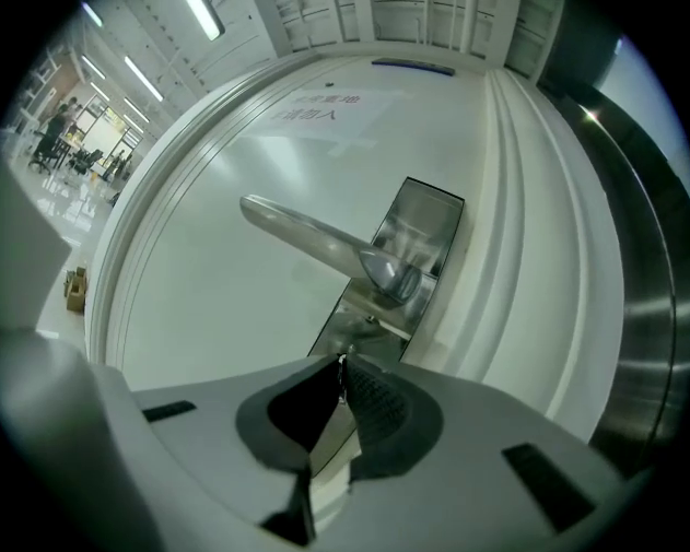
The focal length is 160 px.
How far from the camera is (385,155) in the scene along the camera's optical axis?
0.18m

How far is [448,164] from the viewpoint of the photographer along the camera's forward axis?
0.537 feet

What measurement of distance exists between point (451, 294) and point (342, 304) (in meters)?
0.09

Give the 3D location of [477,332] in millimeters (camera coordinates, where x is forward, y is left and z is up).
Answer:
(92, -90, -39)

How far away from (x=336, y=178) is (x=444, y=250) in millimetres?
146

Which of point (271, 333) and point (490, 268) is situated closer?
point (490, 268)

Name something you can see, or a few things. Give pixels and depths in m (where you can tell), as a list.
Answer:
- steel lock plate (416,244): 0.142 m
- key (342,361)

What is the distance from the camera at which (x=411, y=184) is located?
16.2 centimetres

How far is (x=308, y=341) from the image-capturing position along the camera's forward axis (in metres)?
0.14

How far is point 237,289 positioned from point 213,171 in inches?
11.62

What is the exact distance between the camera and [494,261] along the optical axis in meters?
0.10

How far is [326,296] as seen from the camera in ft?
0.48

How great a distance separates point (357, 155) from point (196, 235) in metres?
0.27

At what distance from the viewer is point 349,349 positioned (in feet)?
0.41

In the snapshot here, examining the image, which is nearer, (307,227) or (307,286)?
(307,227)

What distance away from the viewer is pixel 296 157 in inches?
8.20

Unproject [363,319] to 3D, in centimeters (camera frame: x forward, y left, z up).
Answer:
(13.1, -1.5, -3.5)

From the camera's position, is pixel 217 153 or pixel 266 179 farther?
pixel 217 153
